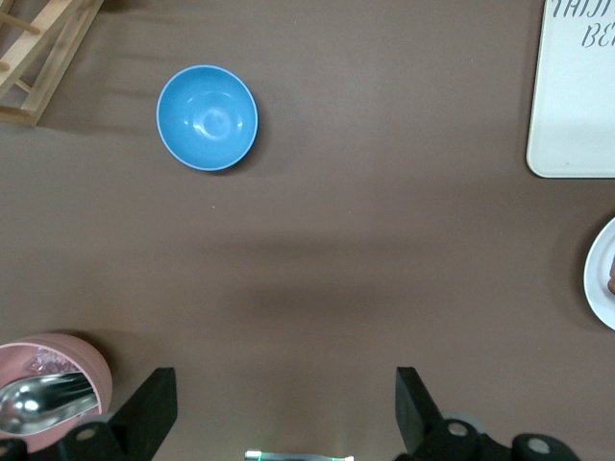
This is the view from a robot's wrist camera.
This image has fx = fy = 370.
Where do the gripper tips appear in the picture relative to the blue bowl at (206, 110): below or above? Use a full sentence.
In the picture, the gripper tips are below the blue bowl at (206, 110).
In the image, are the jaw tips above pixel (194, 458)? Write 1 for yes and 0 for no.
1.
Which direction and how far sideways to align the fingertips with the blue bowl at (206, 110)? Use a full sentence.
The side offset from the fingertips to the blue bowl works out to 136 mm to the left.
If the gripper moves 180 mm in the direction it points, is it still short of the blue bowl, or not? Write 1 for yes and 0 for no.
1
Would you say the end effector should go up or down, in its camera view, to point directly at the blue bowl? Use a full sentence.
Judging by the wrist camera, the tool tip reaches alignment with the blue bowl by moving up.
